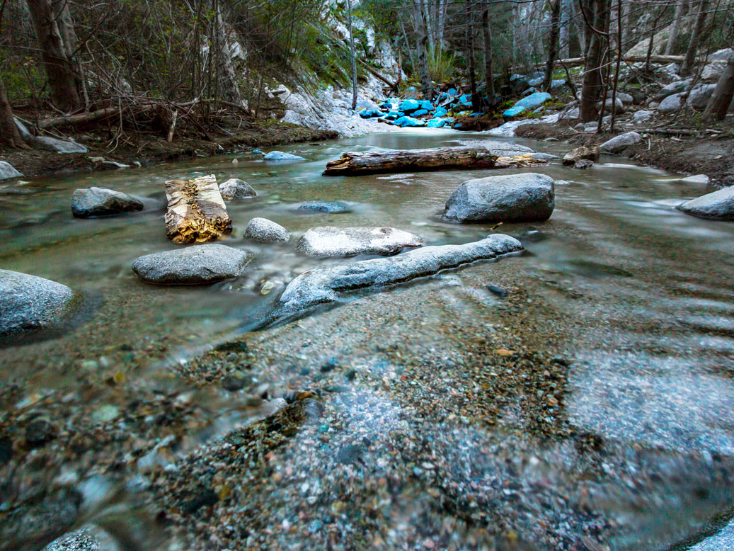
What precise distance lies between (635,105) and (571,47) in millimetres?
16273

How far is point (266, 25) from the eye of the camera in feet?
32.6

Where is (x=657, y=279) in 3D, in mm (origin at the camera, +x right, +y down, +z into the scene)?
(1486, 14, 2141)

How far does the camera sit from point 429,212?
3.45 metres

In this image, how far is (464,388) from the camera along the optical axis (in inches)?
51.9

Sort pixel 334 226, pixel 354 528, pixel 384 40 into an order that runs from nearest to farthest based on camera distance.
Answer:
pixel 354 528
pixel 334 226
pixel 384 40

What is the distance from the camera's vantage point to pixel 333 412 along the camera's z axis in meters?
1.22

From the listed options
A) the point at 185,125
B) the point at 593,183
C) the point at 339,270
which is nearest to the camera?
the point at 339,270

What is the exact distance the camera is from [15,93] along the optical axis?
6.25 metres

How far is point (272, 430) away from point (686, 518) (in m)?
1.01

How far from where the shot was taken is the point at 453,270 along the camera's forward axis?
2235 millimetres

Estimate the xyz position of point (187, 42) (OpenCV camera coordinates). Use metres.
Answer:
(-3.20, -4.15, 6.85)

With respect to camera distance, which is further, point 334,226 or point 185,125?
point 185,125

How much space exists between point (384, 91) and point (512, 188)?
78.6ft

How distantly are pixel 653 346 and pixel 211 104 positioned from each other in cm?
885

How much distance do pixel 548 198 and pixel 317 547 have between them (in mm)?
2919

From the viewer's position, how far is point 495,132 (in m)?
11.2

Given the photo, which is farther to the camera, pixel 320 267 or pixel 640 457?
pixel 320 267

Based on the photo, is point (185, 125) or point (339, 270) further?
point (185, 125)

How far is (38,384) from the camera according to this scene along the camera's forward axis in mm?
1304

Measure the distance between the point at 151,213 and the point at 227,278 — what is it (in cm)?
177

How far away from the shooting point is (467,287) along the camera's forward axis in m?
2.03

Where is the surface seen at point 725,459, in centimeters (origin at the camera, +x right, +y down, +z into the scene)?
(89, 46, 107)
